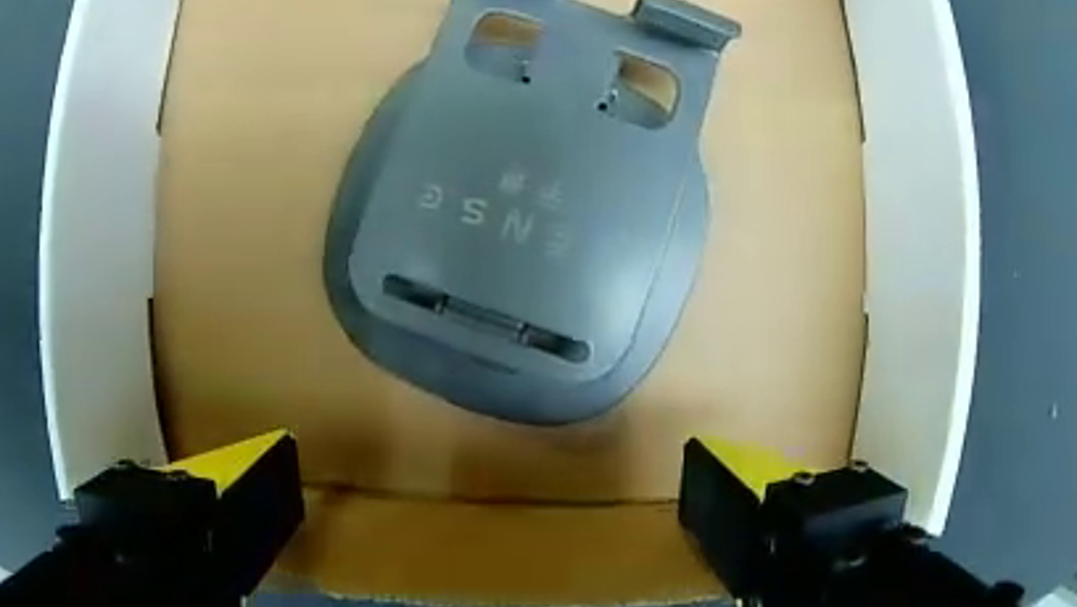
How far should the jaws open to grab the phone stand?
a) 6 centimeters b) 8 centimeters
b) 8 centimeters
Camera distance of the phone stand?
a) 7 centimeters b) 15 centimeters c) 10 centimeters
c) 10 centimeters
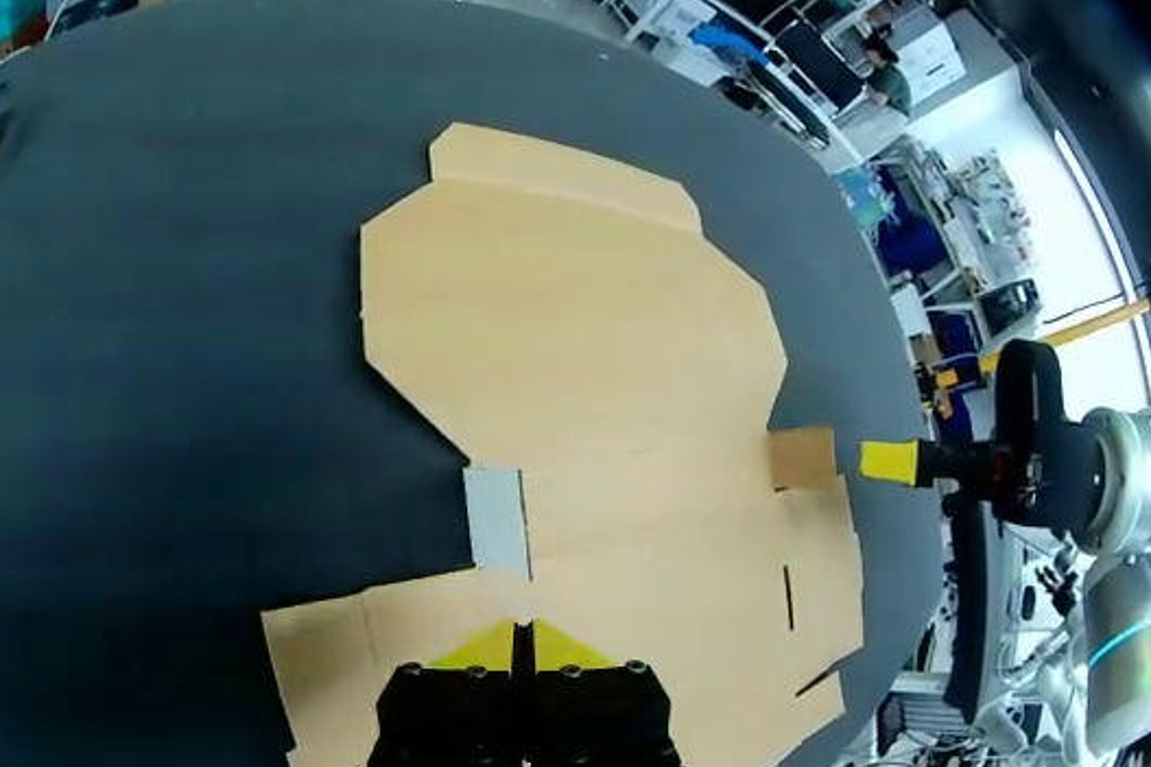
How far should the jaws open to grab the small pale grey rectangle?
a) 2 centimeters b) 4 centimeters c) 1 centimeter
a) 2 centimeters
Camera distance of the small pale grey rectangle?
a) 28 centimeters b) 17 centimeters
b) 17 centimeters
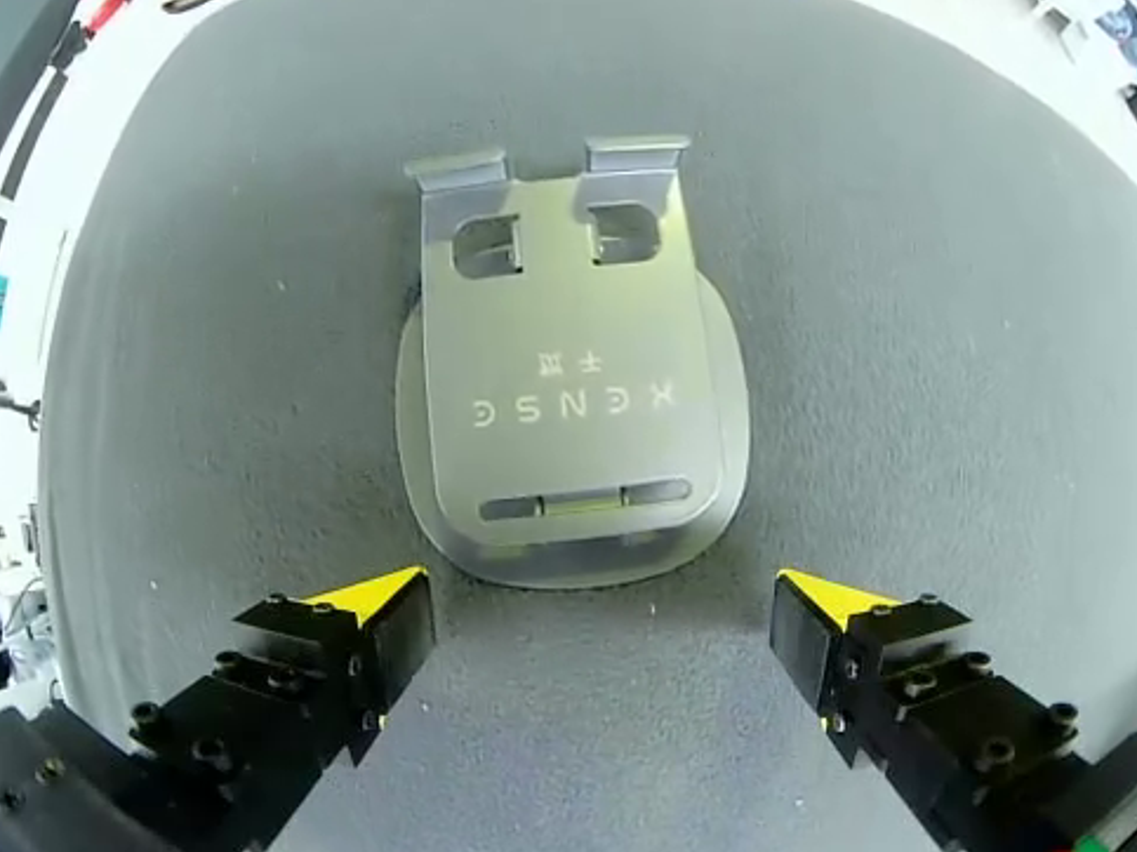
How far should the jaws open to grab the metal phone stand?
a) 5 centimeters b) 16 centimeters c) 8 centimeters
c) 8 centimeters
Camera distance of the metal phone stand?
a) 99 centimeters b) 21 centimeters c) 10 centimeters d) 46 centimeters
c) 10 centimeters
